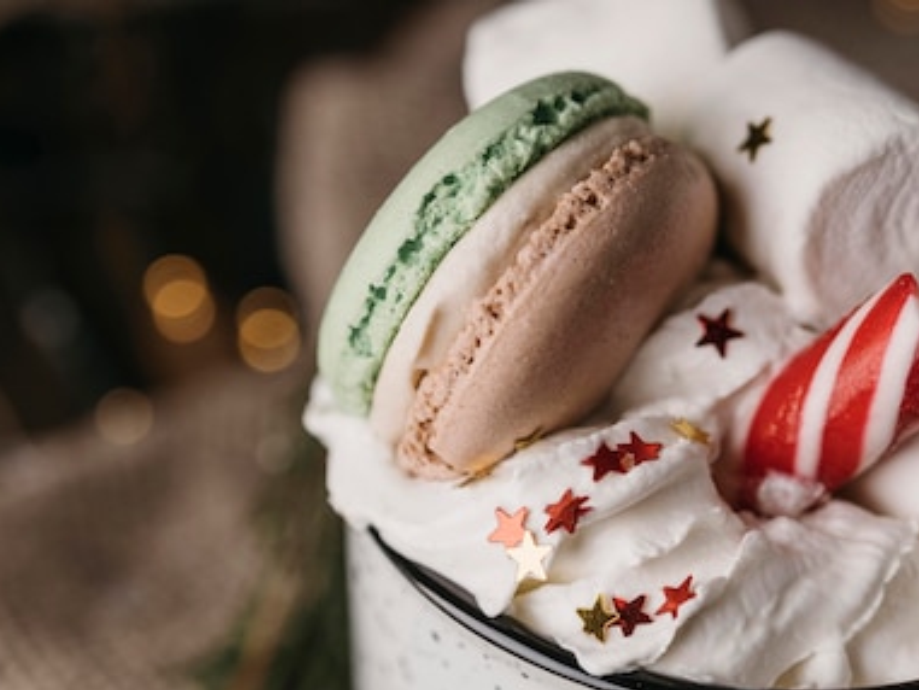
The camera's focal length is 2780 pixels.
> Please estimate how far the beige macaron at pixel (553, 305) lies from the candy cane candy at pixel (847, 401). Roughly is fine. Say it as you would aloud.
Thirty-one millimetres.
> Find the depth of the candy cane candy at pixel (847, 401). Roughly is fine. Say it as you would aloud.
Two hundred seventy-four millimetres.
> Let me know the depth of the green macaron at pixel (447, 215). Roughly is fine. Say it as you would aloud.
Two hundred seventy-three millimetres.
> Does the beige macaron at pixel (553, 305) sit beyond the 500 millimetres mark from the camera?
No.
